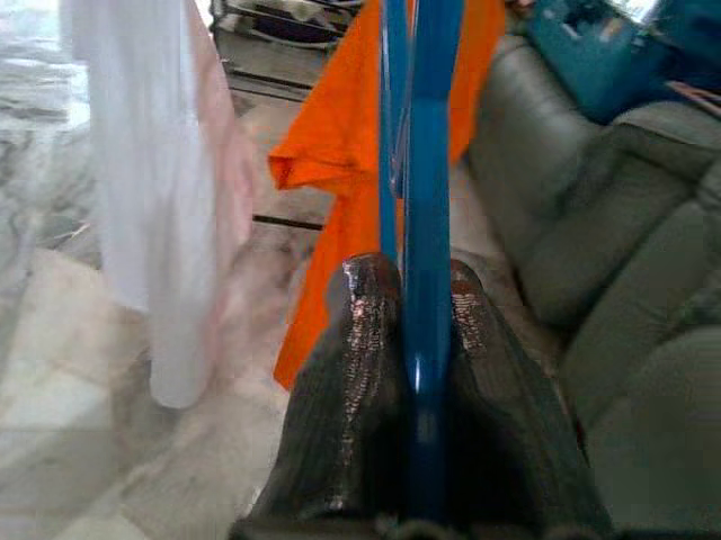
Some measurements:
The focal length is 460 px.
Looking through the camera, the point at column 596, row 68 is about 95.3 centimeters away.
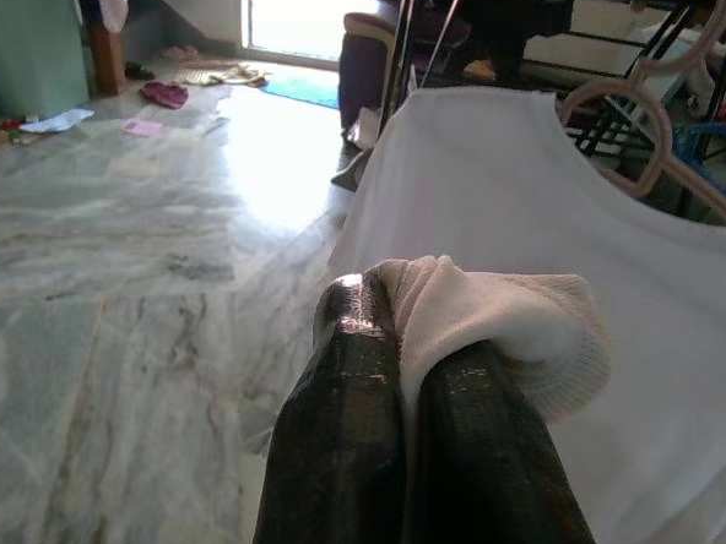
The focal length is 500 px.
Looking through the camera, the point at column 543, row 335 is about 7.3 centimeters away.
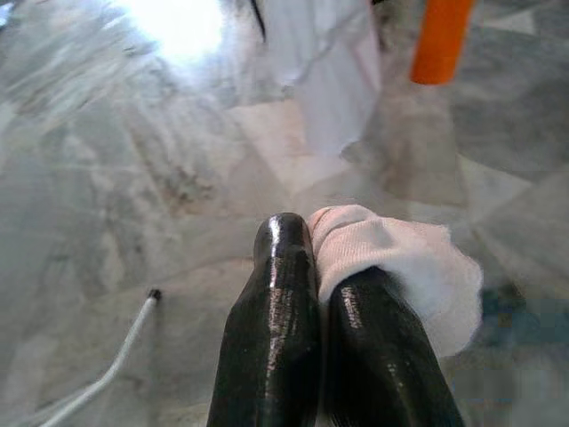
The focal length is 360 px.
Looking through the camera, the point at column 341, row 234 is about 7.6 centimeters away.
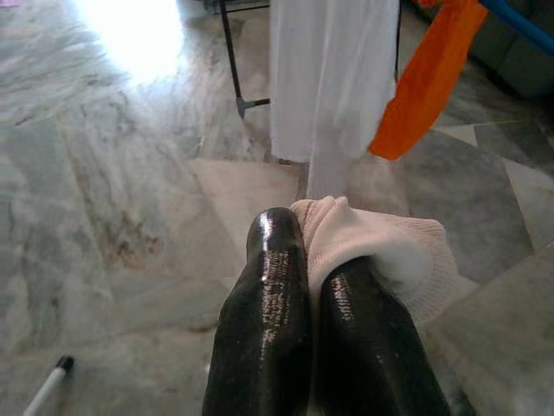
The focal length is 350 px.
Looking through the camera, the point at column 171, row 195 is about 94.0 centimeters away.
